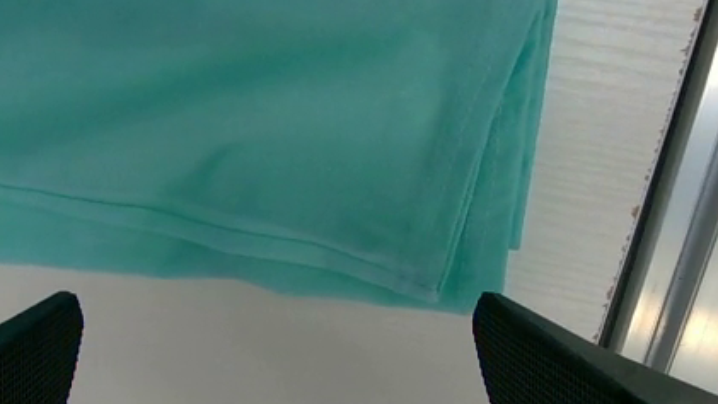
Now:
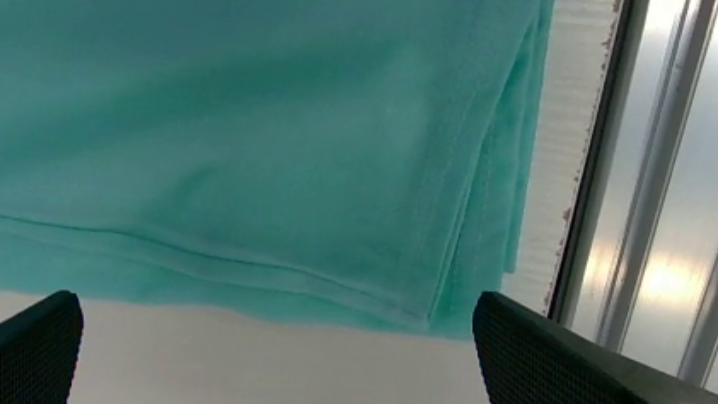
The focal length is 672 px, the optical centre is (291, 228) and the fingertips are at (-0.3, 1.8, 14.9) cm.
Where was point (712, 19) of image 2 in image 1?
out of view
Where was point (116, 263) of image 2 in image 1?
[141, 237]
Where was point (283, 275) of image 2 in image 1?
[302, 248]
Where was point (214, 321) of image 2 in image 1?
[237, 299]
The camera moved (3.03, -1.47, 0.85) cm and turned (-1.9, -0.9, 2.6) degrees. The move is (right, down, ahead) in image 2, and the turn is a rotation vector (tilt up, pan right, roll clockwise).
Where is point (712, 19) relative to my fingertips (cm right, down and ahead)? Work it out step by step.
Same point in image 1: out of view, so can't triangulate
Depth ≈ 18.7 cm
Right of the camera ≈ 11.9 cm
Down from the camera ≈ -5.9 cm
Offset = (right, down, depth) - fingertips = (11.9, -5.9, 18.7) - (-0.3, 1.8, 14.9) = (12.2, -7.7, 3.8) cm
Between the fingers? no
